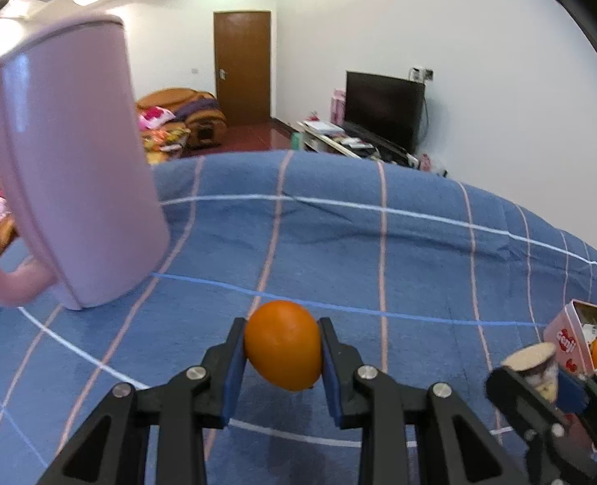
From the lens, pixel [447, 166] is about 122.7 centimeters away.
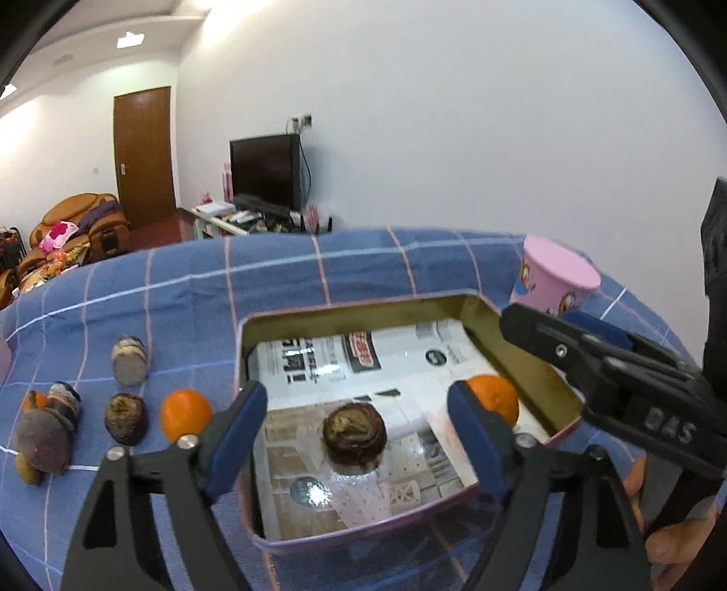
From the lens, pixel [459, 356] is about 23.2 centimeters away.
